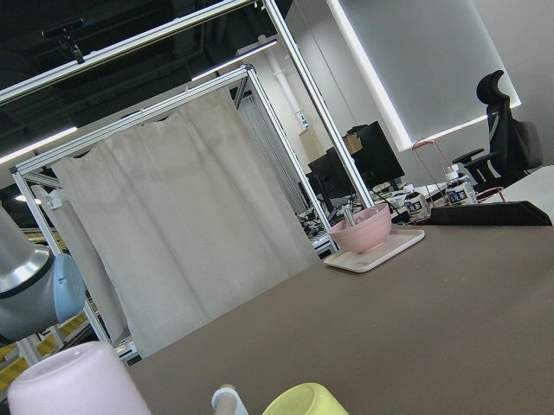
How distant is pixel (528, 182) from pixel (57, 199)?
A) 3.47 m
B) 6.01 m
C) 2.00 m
C
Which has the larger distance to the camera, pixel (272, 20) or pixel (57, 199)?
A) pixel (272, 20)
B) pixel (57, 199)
B
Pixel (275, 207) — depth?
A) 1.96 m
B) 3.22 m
A
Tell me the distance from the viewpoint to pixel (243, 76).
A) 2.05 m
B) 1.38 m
A
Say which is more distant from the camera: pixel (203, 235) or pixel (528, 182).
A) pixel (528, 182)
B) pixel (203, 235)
B
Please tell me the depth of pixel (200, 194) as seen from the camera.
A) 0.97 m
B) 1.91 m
B
